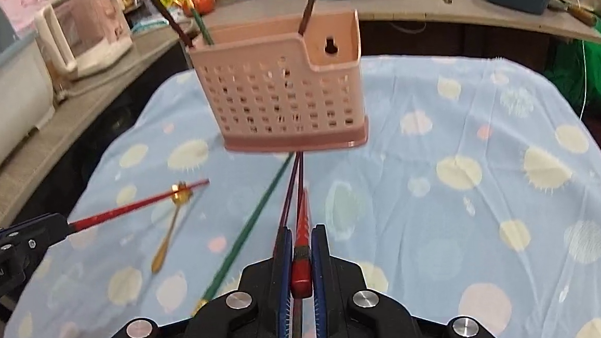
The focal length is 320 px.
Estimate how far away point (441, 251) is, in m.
0.255
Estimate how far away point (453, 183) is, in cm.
30.4
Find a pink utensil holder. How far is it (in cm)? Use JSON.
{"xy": [279, 91], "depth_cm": 33.9}
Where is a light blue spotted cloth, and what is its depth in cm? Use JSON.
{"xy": [481, 204], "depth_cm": 27.8}
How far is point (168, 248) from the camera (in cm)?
31.4
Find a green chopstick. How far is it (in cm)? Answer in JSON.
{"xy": [241, 239], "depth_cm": 30.8}
